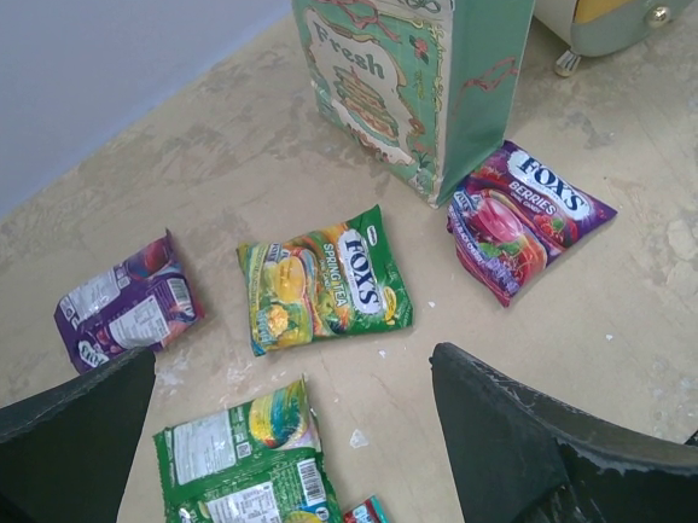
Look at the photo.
Before grasping the green packet seen at (x=245, y=486), does the gripper need to go left? Yes or no?
yes
Tell me the sideways distance I'd have to cover to line up with the purple packet seen at (x=138, y=304). (Unit: inches) Tell me briefly.
Something like 7.1 inches left.
Along the gripper's pointing direction, how far is the fingertip plane from the purple packet seen at (x=138, y=304)? (Unit: inches) Tell me briefly.
9.2 inches forward.
